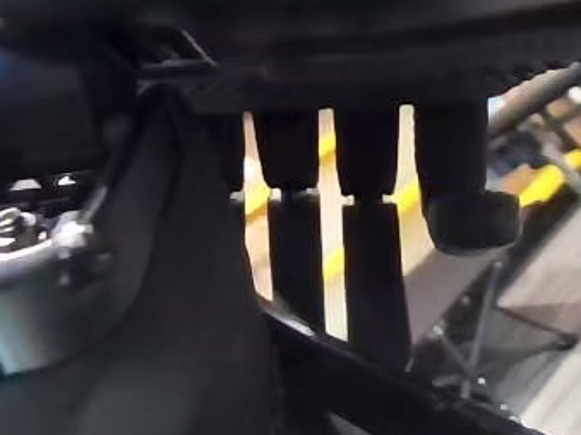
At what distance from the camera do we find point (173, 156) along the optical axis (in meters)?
0.07

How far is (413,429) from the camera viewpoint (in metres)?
0.07

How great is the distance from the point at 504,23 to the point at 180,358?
0.185 feet

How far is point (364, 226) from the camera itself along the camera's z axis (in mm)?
141

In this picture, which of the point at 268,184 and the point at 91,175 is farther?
the point at 268,184

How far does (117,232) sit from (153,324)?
0.01 meters

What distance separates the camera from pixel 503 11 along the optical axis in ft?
0.18

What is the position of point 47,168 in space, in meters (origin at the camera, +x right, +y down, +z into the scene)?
(-0.031, -0.006, 0.065)

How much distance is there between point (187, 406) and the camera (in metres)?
0.07

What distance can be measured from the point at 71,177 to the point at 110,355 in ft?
0.07

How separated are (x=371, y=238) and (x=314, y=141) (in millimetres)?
31

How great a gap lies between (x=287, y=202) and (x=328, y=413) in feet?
0.23

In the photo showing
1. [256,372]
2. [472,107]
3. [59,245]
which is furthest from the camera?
[472,107]

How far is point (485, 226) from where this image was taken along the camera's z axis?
0.430 ft

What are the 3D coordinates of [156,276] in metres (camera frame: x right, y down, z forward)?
(-0.017, 0.008, 0.066)

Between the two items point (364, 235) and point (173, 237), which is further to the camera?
point (364, 235)

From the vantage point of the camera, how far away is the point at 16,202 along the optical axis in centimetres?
6.6

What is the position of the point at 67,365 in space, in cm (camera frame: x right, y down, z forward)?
(-2.6, 1.7, 6.1)

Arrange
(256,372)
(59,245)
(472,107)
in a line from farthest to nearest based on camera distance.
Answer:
(472,107)
(256,372)
(59,245)

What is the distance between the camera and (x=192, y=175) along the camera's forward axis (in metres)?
0.07

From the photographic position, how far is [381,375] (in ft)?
0.24

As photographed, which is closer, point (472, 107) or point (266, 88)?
point (266, 88)

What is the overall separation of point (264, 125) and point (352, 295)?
0.05 m
